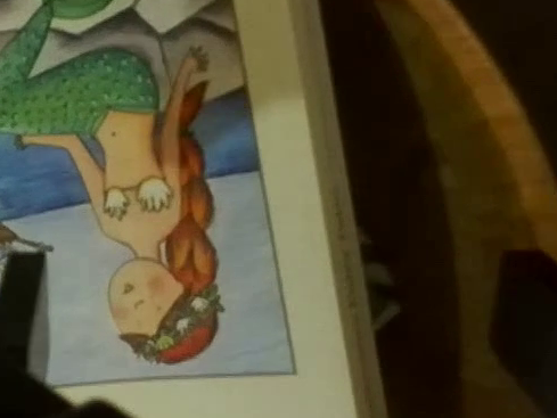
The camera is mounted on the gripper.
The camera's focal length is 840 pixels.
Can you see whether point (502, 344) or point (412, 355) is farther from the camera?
point (412, 355)
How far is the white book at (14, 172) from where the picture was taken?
19.4 cm
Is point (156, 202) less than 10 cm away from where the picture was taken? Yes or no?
no
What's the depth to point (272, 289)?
19.2 cm
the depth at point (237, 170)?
18.9 cm
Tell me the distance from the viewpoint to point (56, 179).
19.4 cm
